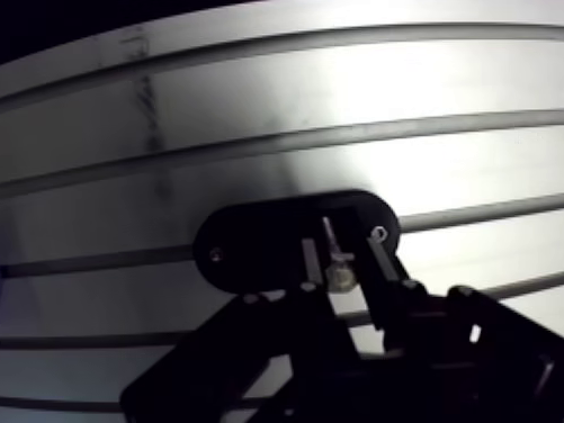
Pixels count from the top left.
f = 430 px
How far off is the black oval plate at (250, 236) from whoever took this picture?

About 21.0 cm.

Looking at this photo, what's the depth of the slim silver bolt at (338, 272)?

It's roughly 17.2 cm from the lens.

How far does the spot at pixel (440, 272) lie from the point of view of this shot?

Its depth is about 22.7 cm.

